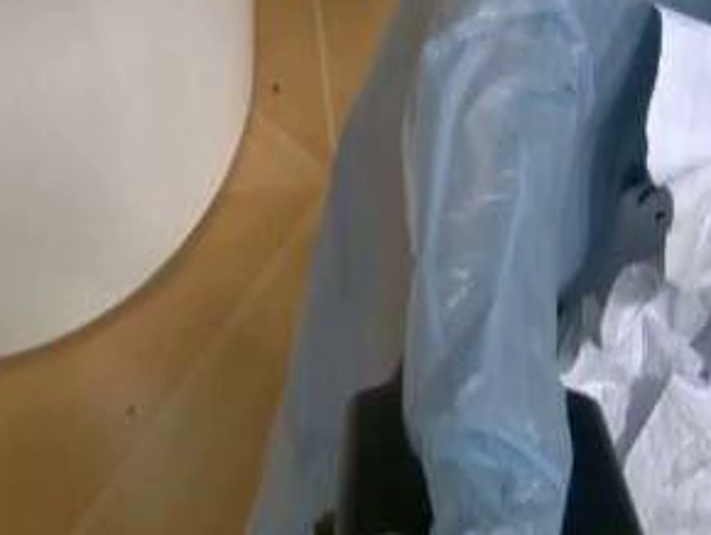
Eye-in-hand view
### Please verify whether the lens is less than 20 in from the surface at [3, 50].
yes

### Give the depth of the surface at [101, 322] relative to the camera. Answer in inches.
Close to 18.5 in.

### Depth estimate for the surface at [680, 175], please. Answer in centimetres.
The surface at [680, 175] sits about 16.1 cm away.

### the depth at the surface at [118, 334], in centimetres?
It's about 46.7 cm away.

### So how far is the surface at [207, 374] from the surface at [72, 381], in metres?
About 0.075 m.

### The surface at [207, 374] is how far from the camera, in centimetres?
Roughly 46.3 cm.

